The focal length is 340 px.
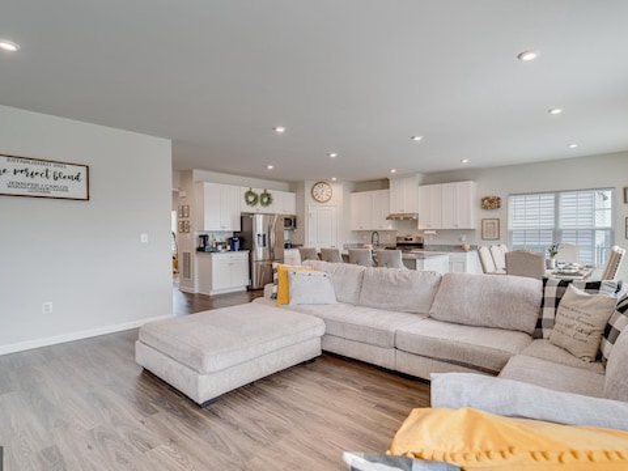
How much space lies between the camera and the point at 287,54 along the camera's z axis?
96.5 inches

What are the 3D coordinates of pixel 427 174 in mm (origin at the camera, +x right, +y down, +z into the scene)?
(2632, -1401, 7576)

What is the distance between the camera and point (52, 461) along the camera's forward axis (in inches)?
77.9

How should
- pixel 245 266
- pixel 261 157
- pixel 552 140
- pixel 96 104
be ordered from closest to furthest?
pixel 96 104 → pixel 552 140 → pixel 261 157 → pixel 245 266

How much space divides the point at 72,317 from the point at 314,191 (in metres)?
5.50

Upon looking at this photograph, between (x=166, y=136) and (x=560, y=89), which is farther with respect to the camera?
(x=166, y=136)

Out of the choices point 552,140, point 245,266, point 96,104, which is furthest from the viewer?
point 245,266

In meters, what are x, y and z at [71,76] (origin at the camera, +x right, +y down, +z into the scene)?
(-1.95, -1.29, 2.96)

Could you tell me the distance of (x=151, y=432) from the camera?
218 centimetres

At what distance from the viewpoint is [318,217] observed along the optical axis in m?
8.48

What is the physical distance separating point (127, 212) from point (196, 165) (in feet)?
7.76

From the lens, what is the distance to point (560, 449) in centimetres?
57

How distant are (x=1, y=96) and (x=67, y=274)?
1859 mm

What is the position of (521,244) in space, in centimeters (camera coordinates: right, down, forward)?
(403, 16, 619)

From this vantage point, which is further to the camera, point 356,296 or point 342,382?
point 356,296

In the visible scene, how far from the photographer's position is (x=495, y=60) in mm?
2400

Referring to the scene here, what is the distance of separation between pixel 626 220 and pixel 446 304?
4.66m

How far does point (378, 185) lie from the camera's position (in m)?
8.59

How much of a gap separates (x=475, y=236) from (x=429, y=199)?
1.24 meters

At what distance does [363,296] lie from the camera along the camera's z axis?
3558 millimetres

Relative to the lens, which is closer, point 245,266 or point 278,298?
point 278,298

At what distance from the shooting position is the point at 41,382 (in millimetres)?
2978

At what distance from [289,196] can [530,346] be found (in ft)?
22.3
